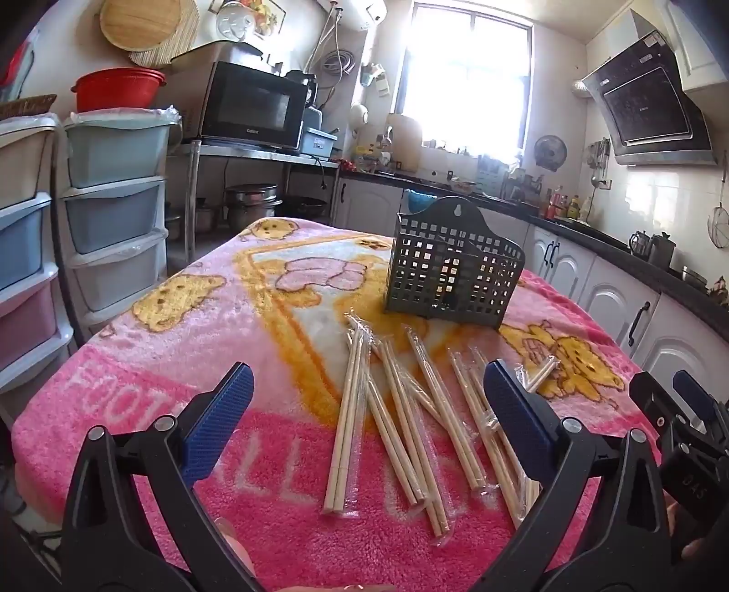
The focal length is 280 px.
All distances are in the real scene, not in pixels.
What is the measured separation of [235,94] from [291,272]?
674 millimetres

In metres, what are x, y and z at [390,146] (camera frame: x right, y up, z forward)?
(0.192, 1.047, 1.855)

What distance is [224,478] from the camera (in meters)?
0.126

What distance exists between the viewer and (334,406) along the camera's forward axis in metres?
0.205

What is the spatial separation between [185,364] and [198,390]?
0.037m

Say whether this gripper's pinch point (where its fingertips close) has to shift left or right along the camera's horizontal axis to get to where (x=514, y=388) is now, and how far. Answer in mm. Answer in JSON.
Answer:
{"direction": "right", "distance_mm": 53}

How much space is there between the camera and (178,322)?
0.849 feet

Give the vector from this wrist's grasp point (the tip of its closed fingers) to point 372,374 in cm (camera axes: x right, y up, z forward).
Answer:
(0.8, -4.1, 11.8)

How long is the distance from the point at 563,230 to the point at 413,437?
1243 millimetres

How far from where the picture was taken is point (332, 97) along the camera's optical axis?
1709 millimetres

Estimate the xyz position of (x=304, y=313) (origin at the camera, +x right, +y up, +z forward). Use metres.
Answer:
(-0.071, -0.027, 0.330)

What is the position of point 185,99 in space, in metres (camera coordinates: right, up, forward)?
(-0.563, 0.604, 0.594)

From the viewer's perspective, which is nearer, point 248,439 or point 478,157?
point 248,439

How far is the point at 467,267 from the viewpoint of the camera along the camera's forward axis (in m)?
0.336

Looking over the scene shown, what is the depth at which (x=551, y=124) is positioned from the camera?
159.4 centimetres

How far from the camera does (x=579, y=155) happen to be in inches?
62.30

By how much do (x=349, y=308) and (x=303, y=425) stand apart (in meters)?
0.193

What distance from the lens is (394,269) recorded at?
0.344m

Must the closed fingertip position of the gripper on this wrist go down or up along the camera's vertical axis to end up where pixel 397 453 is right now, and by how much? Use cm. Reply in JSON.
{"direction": "down", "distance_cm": 7.6}

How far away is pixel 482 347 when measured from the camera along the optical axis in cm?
31.8

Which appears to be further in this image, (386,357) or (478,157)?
(478,157)

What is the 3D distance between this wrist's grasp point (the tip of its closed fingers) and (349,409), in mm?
89

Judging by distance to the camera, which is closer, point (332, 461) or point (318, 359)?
point (332, 461)

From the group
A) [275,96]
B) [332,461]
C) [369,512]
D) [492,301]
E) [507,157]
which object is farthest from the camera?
[507,157]

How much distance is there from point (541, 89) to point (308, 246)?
2.437 m

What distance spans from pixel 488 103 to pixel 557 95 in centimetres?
65.6

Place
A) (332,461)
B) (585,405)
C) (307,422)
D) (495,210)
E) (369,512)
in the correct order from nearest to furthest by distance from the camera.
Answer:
1. (369,512)
2. (332,461)
3. (307,422)
4. (585,405)
5. (495,210)
